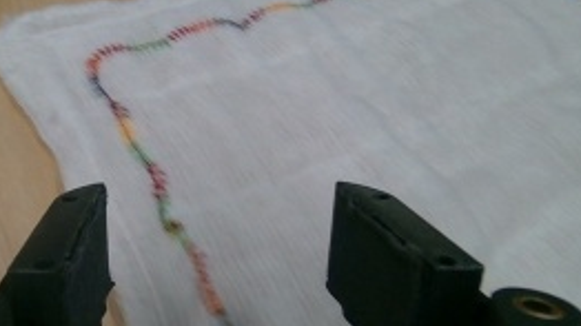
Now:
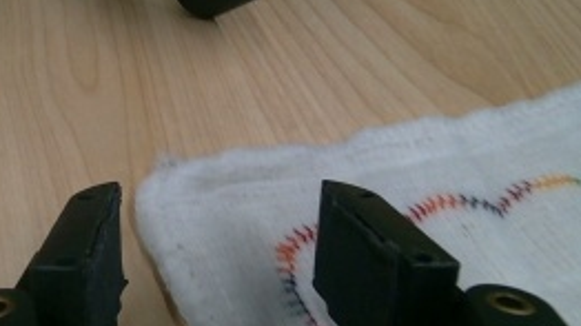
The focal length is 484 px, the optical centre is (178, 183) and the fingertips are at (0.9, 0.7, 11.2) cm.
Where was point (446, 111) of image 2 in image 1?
out of view
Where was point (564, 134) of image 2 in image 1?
out of view
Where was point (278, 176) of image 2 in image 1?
[88, 21]
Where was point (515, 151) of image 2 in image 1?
out of view
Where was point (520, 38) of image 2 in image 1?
out of view
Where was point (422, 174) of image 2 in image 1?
[189, 9]
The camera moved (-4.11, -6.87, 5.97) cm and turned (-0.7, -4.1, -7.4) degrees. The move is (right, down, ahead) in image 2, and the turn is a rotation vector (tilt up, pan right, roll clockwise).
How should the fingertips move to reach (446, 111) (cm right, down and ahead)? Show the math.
Same point in image 1: out of view, so can't triangulate
Depth by eye ~ 14.8 cm
Right of the camera = (x - centre x) * depth / focal length = (446 - 178) * 14.8 / 484 = 8.2 cm
Down from the camera = (y - centre y) * depth / focal length = (111 - 183) * 14.8 / 484 = -2.2 cm
Offset = (right, down, depth) - fingertips = (8.2, -2.2, 14.8) - (0.9, 0.7, 11.2) = (7.3, -2.9, 3.6) cm
Would the fingertips close on that exact spot? no
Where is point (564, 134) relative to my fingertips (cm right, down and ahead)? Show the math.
Same point in image 1: out of view, so can't triangulate
Depth by eye ~ 14.7 cm
Right of the camera ~ 11.9 cm
Down from the camera ~ -1.5 cm
Offset = (right, down, depth) - fingertips = (11.9, -1.5, 14.7) - (0.9, 0.7, 11.2) = (11.0, -2.2, 3.5) cm
Would the fingertips close on that exact spot? no
